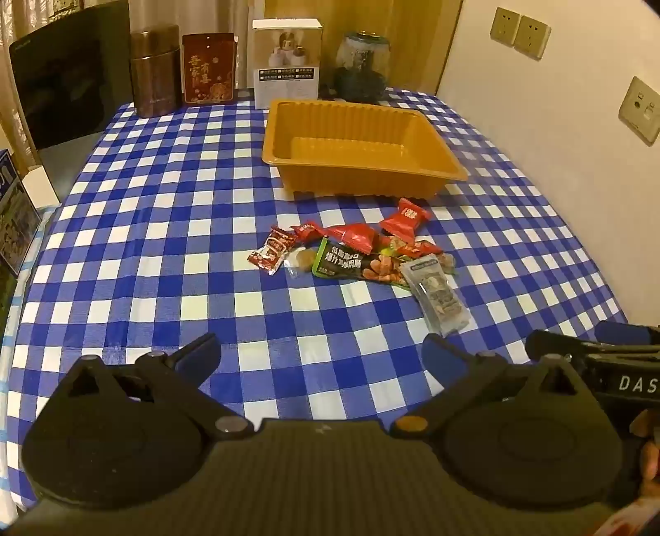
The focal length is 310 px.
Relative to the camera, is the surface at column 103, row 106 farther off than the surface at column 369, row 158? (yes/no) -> Yes
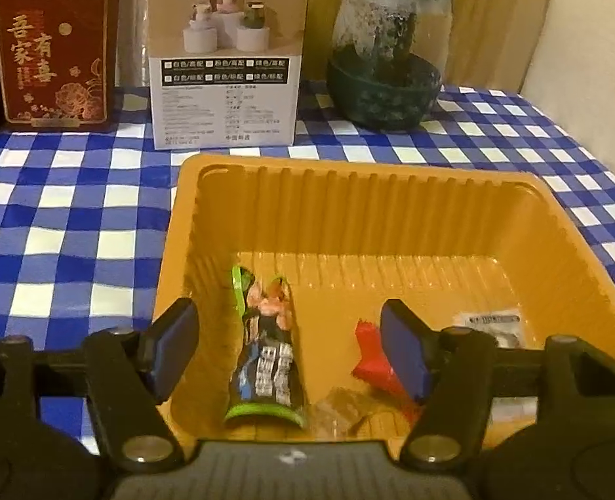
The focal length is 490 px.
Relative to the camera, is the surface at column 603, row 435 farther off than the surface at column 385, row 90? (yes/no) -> No
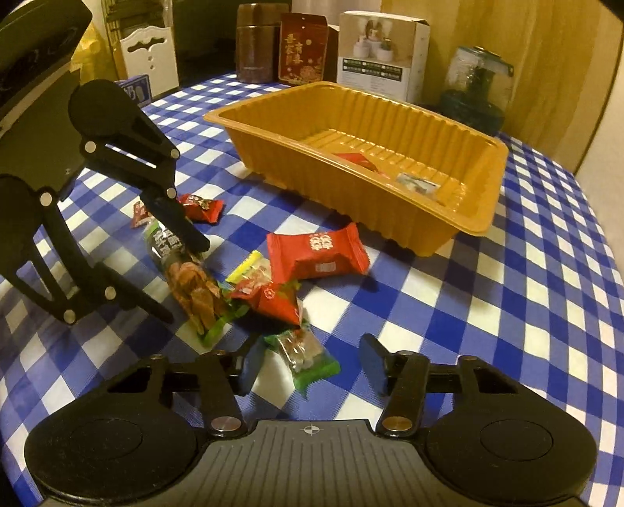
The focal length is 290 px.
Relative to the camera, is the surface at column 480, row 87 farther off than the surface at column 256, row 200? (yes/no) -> Yes
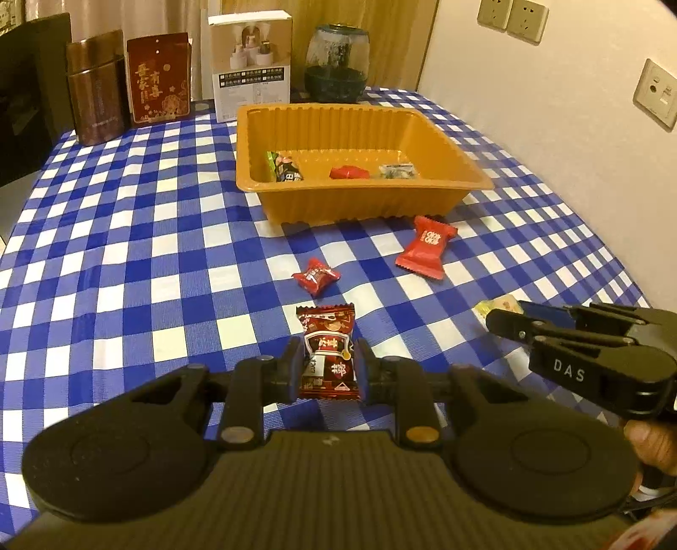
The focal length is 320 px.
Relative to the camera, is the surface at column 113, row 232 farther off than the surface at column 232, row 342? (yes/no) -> Yes
